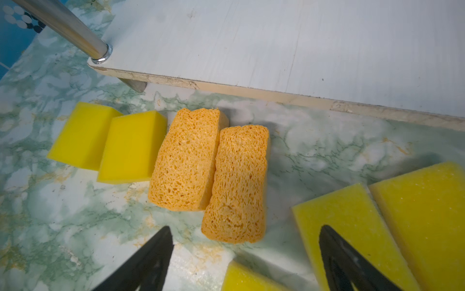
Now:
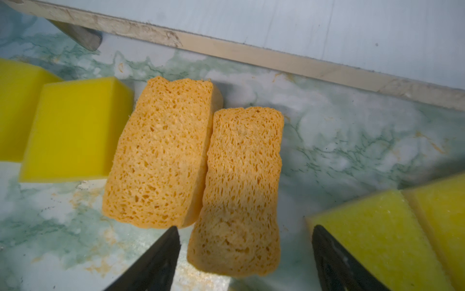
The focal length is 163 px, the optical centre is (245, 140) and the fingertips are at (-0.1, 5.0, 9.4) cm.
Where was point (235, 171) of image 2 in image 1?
[234, 170]
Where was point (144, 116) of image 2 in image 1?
[174, 135]
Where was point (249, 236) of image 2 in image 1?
[243, 215]
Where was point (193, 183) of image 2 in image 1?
[206, 179]
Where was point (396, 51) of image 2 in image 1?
[336, 83]
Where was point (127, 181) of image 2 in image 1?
[163, 179]
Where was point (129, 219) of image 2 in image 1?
[164, 204]
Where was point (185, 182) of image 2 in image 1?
[200, 178]
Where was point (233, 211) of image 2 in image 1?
[232, 198]
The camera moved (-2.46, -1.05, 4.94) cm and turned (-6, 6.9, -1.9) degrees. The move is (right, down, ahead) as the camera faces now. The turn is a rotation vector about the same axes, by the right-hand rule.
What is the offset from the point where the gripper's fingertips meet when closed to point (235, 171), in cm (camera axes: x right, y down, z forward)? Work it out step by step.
Same point in image 1: (234, 170)
Lens distortion: small
Without the rotation = (234, 170) rotated by (6, -6.9, 1.9) degrees = (214, 152)
Disparity in x = 214 - 235 = -21 px
Pixels from centre = 214 - 245 = -31 px
Depth = (focal length * move right - pixels from centre * move ahead) / disparity = (163 * (-2.46) - (-31) * 4.94) / (-21) = (-400.98 - (-153.14)) / (-21) = -247.84 / (-21) = 11.8 cm
Right of the camera: about -0.7 cm
Down from the camera: about 2.0 cm
Offset = (right, down, depth) - fingertips = (-0.7, 2.0, 11.8) - (-0.1, 5.0, 9.4) = (-0.6, -3.0, 2.4) cm
Is that point where the fingertips would close? no
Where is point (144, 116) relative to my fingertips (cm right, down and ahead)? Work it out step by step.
Same point in image 1: (174, 135)
Lens distortion: small
Without the rotation = (174, 135) rotated by (6, -6.9, 1.9) degrees = (149, 114)
Disparity in x = 149 - 144 = 5 px, too small to triangulate
Depth: about 13.1 cm
Right of the camera: about -8.2 cm
Down from the camera: about -1.8 cm
Offset = (right, down, depth) - fingertips = (-8.2, -1.8, 13.1) - (-0.1, 5.0, 9.4) = (-8.1, -6.8, 3.7) cm
Is that point where the fingertips would close? no
